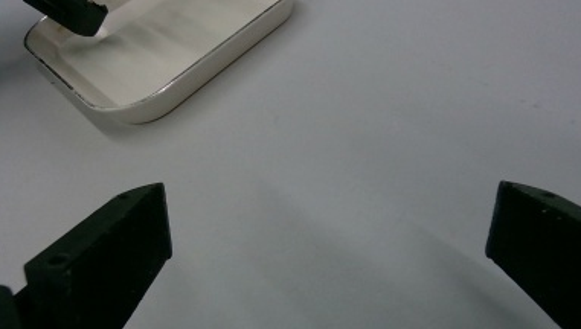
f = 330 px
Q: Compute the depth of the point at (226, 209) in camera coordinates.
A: Looks like 14.1 cm.
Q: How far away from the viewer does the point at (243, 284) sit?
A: 12.0 cm or so.
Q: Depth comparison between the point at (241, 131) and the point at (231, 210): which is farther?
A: I'd go with the point at (241, 131).
